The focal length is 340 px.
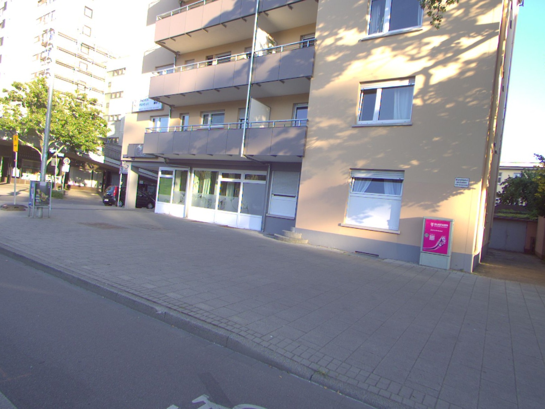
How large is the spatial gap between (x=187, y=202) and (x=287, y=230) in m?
6.48

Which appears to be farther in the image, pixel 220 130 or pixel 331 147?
pixel 220 130

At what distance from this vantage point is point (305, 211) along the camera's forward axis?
39.3 ft

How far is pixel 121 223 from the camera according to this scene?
12858 millimetres

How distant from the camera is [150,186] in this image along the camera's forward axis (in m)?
52.5

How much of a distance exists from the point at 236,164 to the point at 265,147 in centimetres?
327

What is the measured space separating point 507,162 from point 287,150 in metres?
55.4

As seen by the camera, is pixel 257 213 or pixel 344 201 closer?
pixel 344 201

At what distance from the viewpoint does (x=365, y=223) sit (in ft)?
35.7

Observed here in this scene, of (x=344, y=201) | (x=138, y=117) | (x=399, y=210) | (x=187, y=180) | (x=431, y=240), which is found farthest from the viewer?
(x=138, y=117)

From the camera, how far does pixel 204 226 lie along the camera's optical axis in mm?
14638

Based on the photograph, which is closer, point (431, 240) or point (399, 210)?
point (431, 240)

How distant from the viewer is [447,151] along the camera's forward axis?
9.47m

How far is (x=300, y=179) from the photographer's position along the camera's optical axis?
1210cm

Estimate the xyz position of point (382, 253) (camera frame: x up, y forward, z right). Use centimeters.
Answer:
(-145, 1032, 339)

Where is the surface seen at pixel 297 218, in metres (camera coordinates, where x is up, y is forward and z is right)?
(-0.58, 13.79, 1.02)

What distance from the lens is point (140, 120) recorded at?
20368mm

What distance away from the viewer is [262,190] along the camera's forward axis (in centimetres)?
1516

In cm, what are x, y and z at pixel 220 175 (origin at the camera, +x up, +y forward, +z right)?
(139, 1668, -256)

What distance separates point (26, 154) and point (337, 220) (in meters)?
45.5

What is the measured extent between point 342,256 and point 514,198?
32.6 metres

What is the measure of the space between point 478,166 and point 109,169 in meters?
42.5

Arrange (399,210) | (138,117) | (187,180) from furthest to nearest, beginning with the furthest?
(138,117), (187,180), (399,210)
